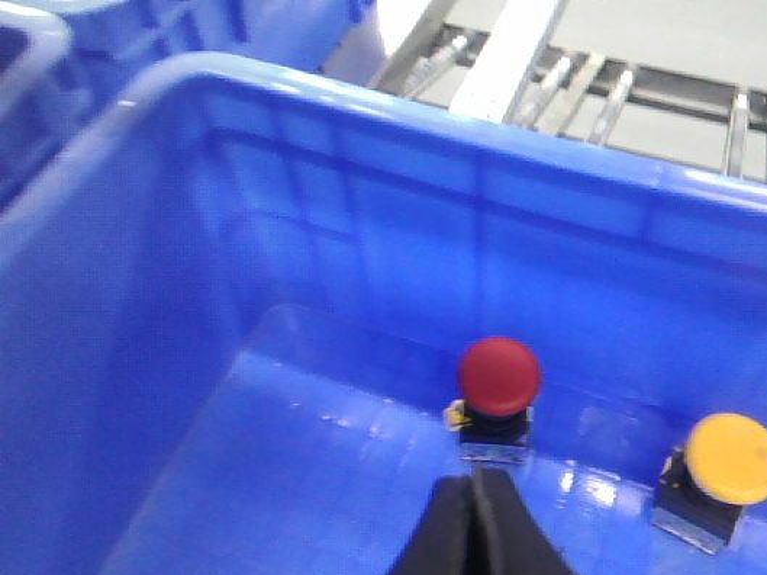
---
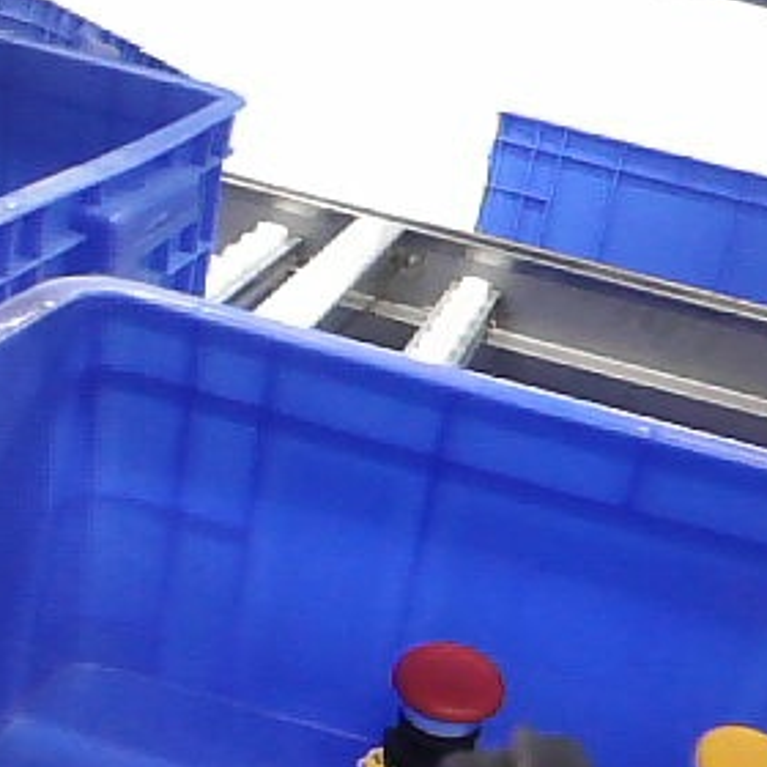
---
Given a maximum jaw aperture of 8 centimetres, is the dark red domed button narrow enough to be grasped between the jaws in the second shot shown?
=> yes
